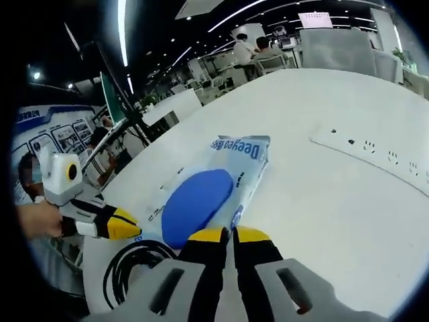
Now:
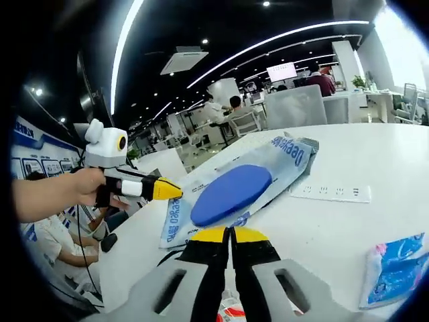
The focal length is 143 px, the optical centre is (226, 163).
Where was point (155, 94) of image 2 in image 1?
[172, 39]
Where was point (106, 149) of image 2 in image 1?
moved
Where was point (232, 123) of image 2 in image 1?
[259, 65]
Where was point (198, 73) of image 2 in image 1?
[219, 17]
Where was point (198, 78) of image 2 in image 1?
[219, 22]
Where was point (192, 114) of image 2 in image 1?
[215, 58]
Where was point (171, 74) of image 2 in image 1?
[188, 18]
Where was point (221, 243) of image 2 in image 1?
on the gripper
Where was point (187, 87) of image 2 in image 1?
[208, 31]
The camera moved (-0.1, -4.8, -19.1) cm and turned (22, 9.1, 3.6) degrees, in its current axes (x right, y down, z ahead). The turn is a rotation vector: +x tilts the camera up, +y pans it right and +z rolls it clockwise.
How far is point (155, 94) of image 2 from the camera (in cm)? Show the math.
Match in image 1: (172, 39)
Lens distortion: too large to triangulate
Estimated depth ≈ 433.8 cm
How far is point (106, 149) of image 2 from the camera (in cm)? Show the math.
Match in image 1: it moved, so can't triangulate
Estimated depth ≈ 16.0 cm
